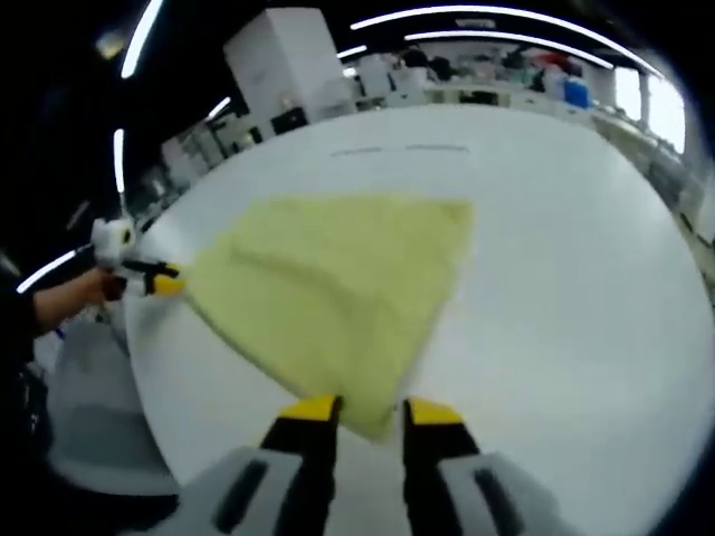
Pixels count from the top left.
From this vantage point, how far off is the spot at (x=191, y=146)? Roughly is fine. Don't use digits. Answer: three thousand six hundred seventy-two millimetres
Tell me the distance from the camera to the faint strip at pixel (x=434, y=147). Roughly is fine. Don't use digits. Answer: three hundred fifty-one millimetres
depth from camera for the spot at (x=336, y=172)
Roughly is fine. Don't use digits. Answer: three hundred sixty-seven millimetres
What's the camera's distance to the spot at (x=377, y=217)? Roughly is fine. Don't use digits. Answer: two hundred thirty-five millimetres
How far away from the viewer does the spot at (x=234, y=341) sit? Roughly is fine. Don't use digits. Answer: one hundred eighty-three millimetres
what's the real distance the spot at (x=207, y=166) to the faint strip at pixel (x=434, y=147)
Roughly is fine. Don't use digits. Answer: six thousand two hundred eighty millimetres
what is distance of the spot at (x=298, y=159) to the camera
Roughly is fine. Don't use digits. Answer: five hundred twenty-seven millimetres
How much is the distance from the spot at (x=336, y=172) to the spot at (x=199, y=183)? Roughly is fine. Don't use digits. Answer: one thousand three hundred seventy-six millimetres
